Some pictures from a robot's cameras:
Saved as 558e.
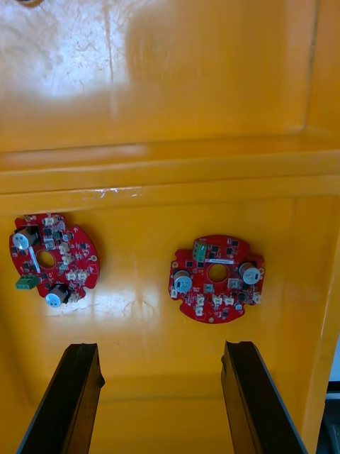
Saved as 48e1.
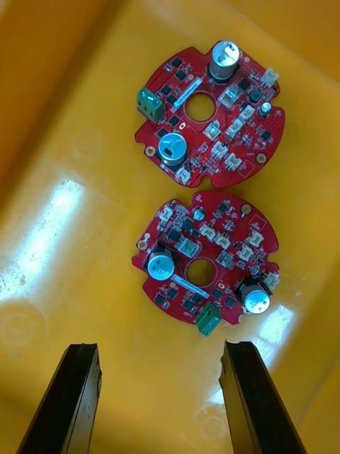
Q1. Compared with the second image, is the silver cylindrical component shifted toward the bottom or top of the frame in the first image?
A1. bottom

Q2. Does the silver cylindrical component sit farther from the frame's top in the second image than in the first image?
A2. no

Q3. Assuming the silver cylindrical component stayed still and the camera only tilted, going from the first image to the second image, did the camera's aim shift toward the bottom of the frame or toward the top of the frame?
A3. toward the bottom of the frame

